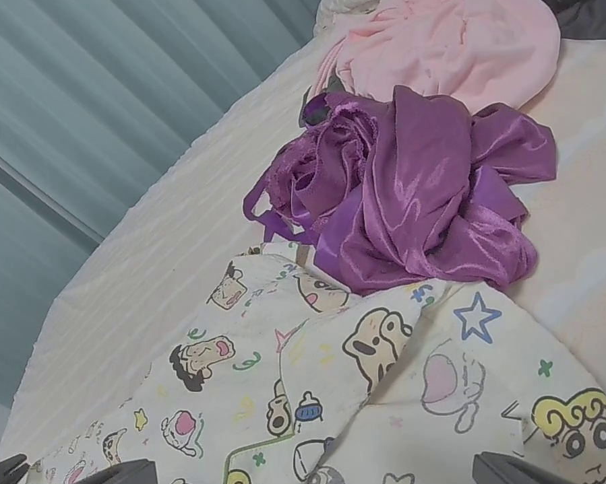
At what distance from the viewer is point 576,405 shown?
0.101m

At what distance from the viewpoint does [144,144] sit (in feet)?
4.568

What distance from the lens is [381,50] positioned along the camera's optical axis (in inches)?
12.62

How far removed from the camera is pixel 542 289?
15.8 cm

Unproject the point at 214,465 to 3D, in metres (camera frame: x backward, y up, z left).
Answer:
(-0.200, -0.148, 0.061)

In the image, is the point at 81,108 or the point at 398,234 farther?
the point at 81,108

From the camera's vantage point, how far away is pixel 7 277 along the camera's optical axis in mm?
1447

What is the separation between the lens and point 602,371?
0.114 m

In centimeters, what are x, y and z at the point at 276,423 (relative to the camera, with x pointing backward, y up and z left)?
(-19.2, -10.9, 1.7)

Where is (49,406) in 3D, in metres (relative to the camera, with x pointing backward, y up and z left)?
(-0.545, -0.311, 0.507)

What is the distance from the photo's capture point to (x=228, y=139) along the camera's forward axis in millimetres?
830

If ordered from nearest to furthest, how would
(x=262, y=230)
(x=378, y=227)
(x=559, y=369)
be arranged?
(x=559, y=369), (x=378, y=227), (x=262, y=230)

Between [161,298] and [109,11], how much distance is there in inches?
50.74

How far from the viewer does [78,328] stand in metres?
0.712

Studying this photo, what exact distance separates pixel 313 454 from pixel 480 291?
0.121 metres

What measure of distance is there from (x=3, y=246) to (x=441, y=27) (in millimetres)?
1927

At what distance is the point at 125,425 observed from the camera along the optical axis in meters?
0.308

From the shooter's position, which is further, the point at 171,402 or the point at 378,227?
the point at 171,402

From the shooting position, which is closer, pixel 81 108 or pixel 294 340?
pixel 294 340

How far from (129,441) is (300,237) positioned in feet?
0.863

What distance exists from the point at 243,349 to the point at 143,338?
0.253 metres

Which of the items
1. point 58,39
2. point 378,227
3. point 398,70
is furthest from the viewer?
point 58,39

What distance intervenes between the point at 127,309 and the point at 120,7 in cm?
123.5
